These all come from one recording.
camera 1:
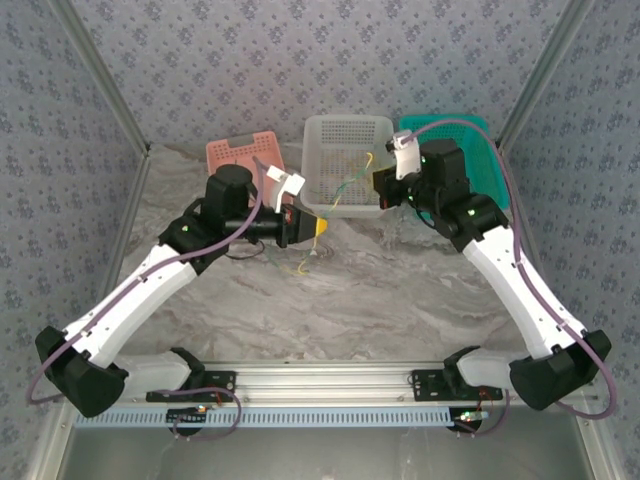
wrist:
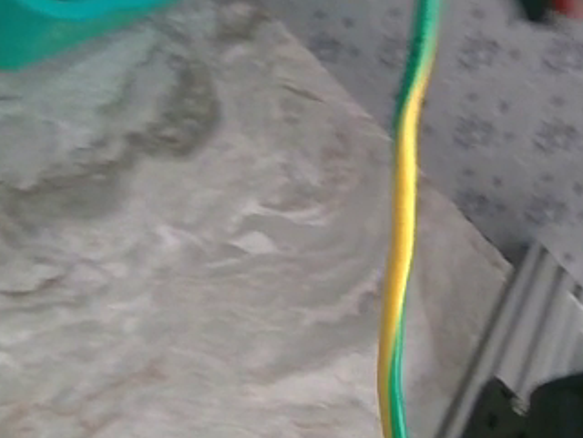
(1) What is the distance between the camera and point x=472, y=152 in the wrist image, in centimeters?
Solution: around 75.1 cm
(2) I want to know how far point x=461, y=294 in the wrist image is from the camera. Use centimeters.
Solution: around 64.6 cm
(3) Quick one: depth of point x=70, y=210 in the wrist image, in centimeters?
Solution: around 47.9 cm
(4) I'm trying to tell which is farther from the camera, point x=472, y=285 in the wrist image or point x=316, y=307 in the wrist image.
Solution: point x=472, y=285 in the wrist image
